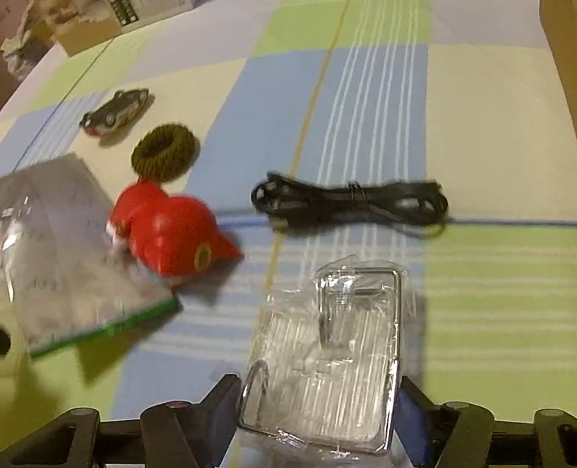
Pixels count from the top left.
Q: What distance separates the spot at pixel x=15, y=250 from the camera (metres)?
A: 0.199
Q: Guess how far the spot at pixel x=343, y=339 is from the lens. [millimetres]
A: 140
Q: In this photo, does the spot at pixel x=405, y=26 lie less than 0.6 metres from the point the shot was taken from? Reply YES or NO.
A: YES
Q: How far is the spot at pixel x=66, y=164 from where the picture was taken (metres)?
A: 0.290
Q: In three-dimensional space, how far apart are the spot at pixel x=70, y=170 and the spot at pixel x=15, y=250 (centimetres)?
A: 9.9
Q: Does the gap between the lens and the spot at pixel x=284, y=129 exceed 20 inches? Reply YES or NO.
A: NO
